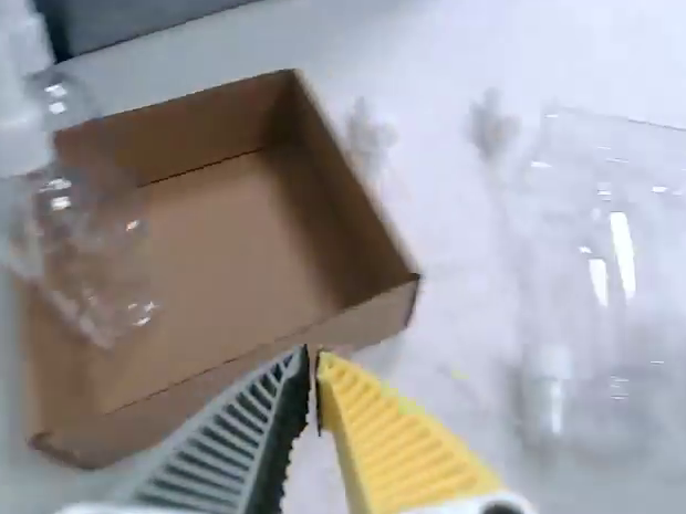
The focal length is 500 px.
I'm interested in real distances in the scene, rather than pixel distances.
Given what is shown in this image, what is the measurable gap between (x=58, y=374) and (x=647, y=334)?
0.26m

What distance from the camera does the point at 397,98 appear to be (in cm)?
29.4

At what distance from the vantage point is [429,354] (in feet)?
0.75

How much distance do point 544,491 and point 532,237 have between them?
0.386ft

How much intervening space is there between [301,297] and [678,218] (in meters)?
0.20

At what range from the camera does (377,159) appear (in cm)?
27.4

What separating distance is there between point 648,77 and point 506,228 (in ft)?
0.49

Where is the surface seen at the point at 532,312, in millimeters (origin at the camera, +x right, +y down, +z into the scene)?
(90, 26, 236)

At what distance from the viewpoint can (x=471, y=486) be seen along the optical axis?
3.36 inches

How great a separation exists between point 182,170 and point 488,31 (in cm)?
21.4

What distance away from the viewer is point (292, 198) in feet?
0.94

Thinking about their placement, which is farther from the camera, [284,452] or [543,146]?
[543,146]

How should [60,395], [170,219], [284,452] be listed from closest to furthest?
[284,452] → [60,395] → [170,219]

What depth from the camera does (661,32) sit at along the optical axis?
327mm

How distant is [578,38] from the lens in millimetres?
323

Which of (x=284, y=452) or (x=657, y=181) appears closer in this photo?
(x=284, y=452)

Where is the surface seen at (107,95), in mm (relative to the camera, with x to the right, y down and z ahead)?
(-146, -100, 312)

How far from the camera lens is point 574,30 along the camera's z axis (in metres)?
0.33

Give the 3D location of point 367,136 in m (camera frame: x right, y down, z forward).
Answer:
(0.014, -0.068, 0.282)

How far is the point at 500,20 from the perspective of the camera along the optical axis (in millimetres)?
330

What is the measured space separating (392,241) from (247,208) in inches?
3.95

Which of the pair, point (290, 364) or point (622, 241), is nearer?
point (290, 364)

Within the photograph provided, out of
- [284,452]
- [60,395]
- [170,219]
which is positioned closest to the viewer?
[284,452]
